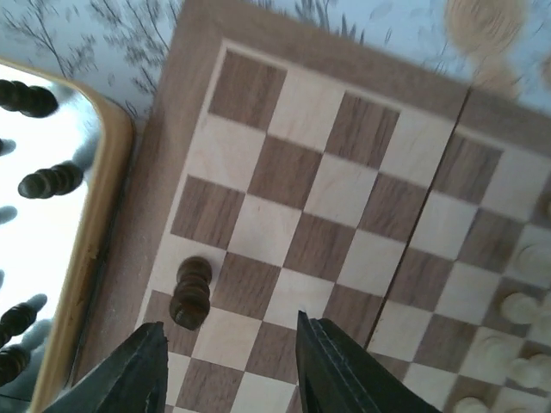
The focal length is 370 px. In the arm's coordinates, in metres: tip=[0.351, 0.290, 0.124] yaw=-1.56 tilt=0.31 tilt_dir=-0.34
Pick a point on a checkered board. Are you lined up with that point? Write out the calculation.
Checkered board: pixel (340, 234)
Spot straight below the gripper: (220, 250)
Gap right in the picture ≈ 0.061 m
Gap up in the picture ≈ 0.006 m
Picture right, in the arm's axes = (cos(yaw), sin(yaw)) = (cos(-1.56), sin(-1.56)) = (0.011, -1.000)
Picture up, in the arm's axes = (-sin(yaw), cos(yaw)) = (1.000, 0.011)
Move = gap right × picture right + gap up × picture up = 0.061 × (0.011, -1.000) + 0.006 × (1.000, 0.011) = (0.007, -0.061) m
New position = tip + move = (0.351, 0.290) + (0.007, -0.061) = (0.358, 0.229) m
Distance to move = √(0.007² + (-0.061)²) = 0.061 m
Lined up (within 0.02 m)? 0.061 ≥ 0.02, so no
